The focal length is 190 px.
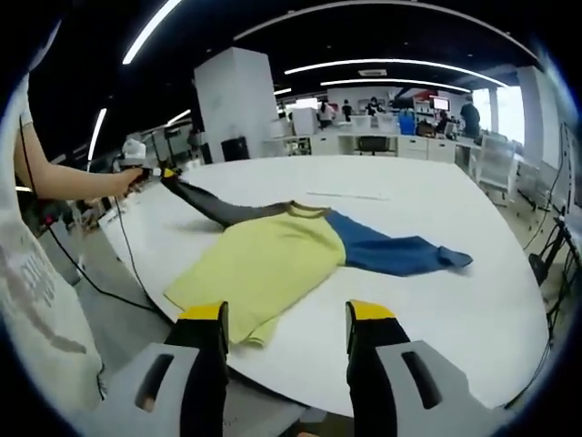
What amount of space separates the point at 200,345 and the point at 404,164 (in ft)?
3.497

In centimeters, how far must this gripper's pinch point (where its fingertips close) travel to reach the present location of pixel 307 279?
21.2

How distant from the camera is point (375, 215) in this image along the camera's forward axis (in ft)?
1.599

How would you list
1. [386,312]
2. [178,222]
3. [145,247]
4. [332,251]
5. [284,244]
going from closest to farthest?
[386,312] → [332,251] → [284,244] → [145,247] → [178,222]

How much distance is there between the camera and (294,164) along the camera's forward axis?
42.85 inches

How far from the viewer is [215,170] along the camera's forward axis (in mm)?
1370

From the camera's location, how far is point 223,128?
9.720 ft

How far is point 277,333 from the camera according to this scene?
249 millimetres

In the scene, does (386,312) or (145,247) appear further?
(145,247)

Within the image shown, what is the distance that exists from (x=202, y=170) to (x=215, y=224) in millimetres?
1124

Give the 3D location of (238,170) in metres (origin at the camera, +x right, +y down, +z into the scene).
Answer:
(-0.313, -0.314, 1.197)

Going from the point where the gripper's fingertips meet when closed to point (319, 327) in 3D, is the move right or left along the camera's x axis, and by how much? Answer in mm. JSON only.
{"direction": "right", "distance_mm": 37}

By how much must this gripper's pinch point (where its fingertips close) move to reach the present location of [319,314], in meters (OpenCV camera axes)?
(0.039, 0.091, 0.141)

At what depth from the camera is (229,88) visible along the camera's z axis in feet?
8.359

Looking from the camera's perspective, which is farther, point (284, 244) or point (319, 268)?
point (284, 244)

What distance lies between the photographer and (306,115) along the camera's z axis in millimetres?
2370

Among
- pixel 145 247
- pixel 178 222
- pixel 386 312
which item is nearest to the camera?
pixel 386 312

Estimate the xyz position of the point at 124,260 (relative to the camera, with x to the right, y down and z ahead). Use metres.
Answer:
(-0.562, 0.144, 0.477)

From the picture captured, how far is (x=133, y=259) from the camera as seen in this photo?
1.558 feet

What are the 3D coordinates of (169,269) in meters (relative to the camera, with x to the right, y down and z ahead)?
(-0.302, 0.128, 0.419)

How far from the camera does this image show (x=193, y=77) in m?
2.890

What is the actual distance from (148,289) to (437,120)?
5668 millimetres

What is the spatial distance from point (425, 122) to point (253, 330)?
2.661m

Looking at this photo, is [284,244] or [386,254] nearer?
[386,254]

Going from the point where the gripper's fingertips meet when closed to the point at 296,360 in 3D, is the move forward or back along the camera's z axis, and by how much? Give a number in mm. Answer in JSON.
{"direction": "forward", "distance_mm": 79}

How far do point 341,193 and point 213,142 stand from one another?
3.283 m

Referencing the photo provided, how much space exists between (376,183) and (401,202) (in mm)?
176
